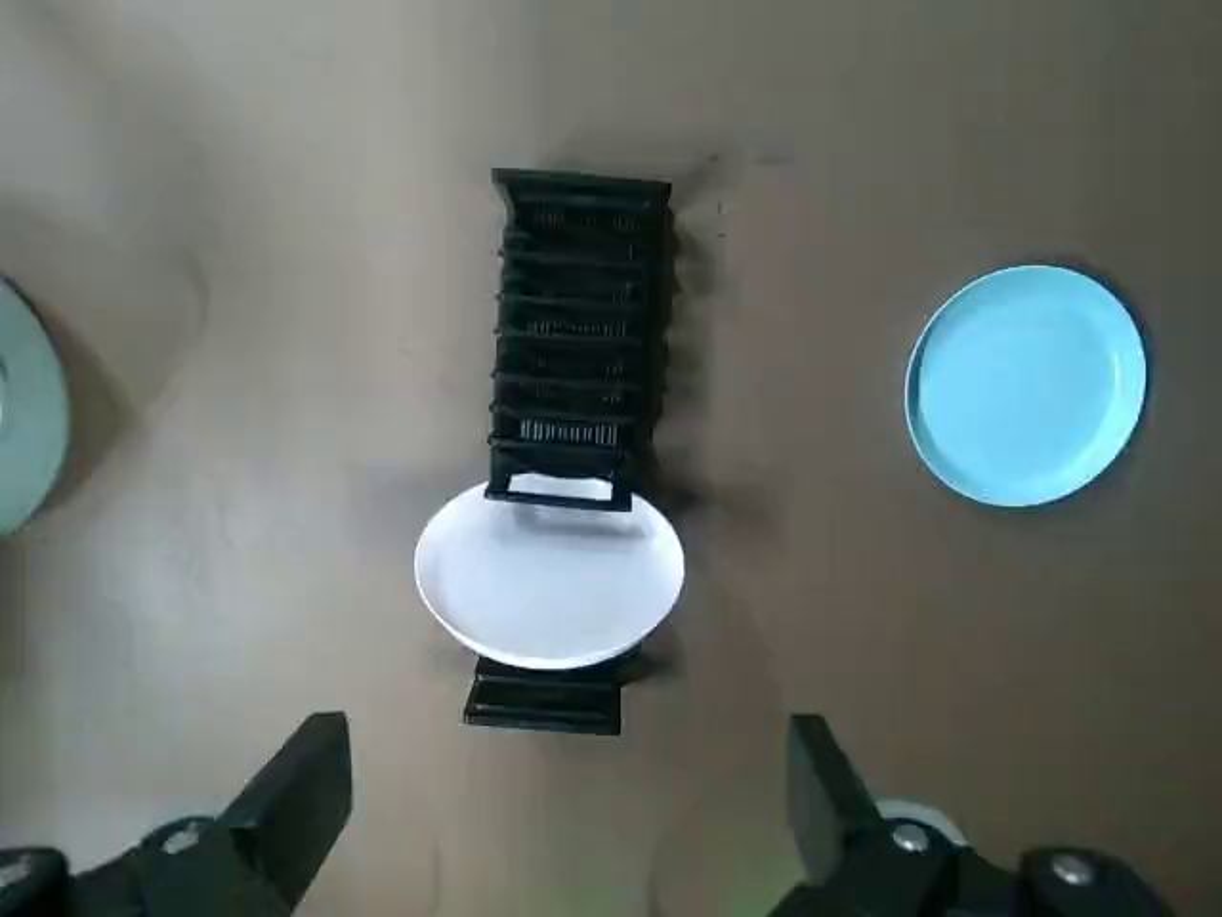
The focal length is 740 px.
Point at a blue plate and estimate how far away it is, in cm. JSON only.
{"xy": [1024, 390], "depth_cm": 57.7}
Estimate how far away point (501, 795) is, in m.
0.645
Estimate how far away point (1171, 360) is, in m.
0.574
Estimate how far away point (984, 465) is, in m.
0.588
